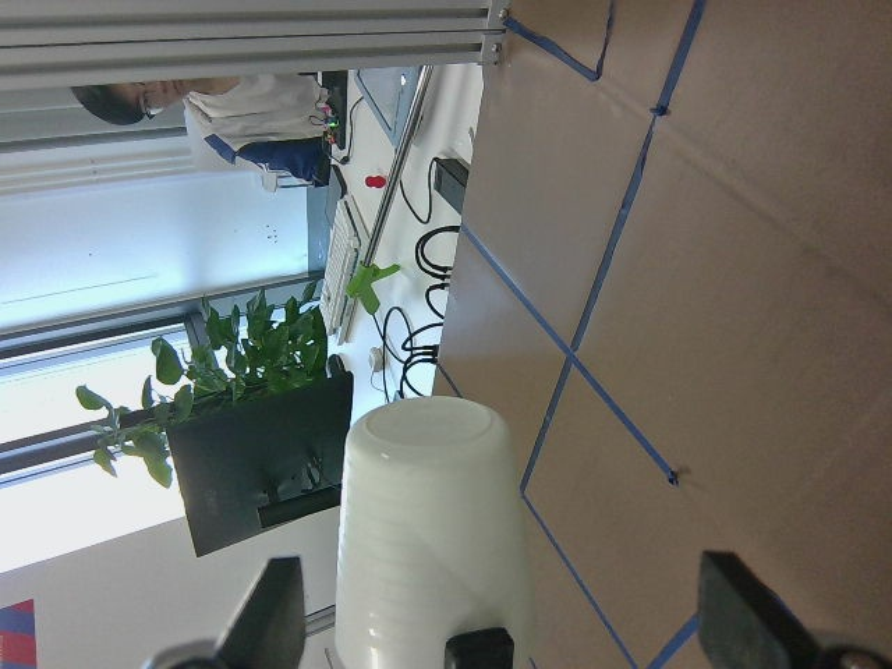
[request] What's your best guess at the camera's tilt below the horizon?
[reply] 24 degrees
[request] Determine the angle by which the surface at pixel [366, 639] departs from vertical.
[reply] 63 degrees
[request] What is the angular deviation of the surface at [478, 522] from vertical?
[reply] 3 degrees
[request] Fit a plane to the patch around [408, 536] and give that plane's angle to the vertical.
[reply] 38 degrees
